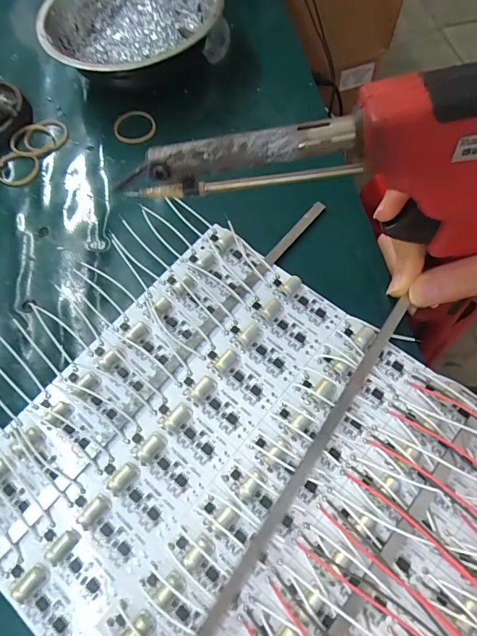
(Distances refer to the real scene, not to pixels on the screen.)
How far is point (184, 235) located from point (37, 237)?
95mm

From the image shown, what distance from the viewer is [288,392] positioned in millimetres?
203

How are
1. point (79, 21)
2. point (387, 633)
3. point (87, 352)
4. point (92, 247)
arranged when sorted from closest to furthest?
point (387, 633), point (87, 352), point (92, 247), point (79, 21)

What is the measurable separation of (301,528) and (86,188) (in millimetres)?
235

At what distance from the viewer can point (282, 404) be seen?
0.201 metres

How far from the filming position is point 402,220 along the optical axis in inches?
7.85

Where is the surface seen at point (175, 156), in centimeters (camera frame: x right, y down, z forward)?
(-2.6, -6.6, 16.8)

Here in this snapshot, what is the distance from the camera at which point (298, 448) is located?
192 millimetres

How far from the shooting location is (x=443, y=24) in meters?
1.331

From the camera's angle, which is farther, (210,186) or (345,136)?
(210,186)

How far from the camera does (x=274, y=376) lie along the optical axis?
0.207 meters

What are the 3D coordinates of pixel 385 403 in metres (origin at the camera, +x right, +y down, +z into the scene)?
(0.071, 0.041, 0.198)

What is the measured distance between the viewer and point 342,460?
188mm

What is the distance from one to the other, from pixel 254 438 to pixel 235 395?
23 millimetres

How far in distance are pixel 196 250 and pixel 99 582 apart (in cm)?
16.8

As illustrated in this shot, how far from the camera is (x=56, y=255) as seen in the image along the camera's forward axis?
0.816 ft

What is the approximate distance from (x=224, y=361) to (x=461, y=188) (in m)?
0.130

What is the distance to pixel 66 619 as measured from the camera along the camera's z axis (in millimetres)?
168

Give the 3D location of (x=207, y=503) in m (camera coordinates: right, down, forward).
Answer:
(-0.014, 0.083, 0.184)

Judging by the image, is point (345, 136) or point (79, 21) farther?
point (79, 21)

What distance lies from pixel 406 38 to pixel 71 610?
1.643m

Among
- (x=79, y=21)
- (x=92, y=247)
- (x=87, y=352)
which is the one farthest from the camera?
(x=79, y=21)

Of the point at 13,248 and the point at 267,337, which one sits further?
the point at 13,248
